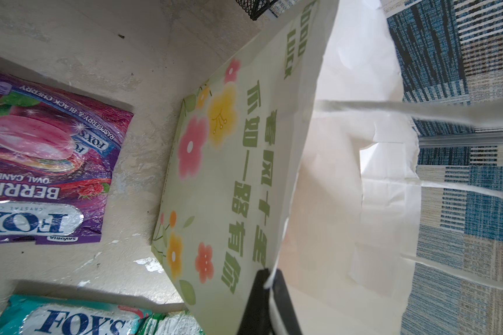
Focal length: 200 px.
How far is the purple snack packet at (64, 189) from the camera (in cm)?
20.1
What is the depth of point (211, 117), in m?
0.172
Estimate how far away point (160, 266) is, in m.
0.282
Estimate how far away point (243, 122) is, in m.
0.127
